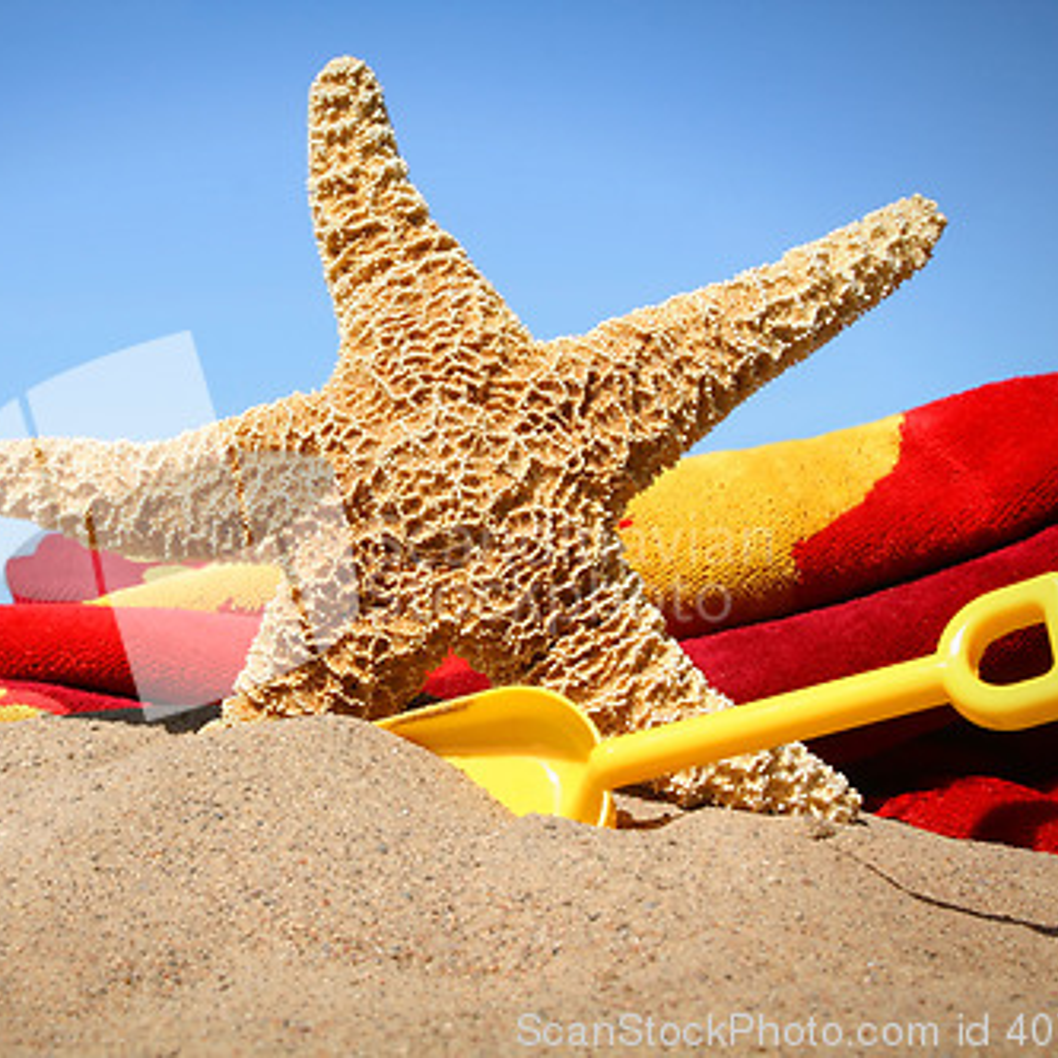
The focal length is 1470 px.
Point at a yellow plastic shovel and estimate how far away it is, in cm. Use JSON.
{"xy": [589, 764], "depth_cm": 26.6}
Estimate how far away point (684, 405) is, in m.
0.302
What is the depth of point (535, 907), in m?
0.218
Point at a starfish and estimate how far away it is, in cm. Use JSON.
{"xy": [465, 468], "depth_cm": 29.0}
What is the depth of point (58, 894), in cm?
22.6
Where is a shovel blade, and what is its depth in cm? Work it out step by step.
Pixel: (516, 748)
Edge pixels: (386, 719), (611, 799)
Span in pixels = sqrt((611 - 386)**2 + (799 - 719)**2) = 239 px
Physical span ~ 4.6 cm
Depth = focal length * physical span / span in pixels = 1470 * 4.6 / 239 = 28.3 cm
